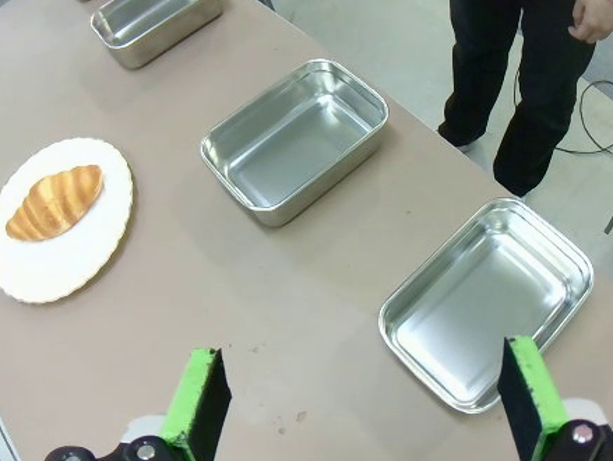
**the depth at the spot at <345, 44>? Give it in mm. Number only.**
1894

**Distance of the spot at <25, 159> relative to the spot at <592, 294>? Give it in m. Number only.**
0.728

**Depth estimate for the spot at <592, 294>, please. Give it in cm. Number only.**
44.9

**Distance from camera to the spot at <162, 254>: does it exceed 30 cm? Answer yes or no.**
Yes

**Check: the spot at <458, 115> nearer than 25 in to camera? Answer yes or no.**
No

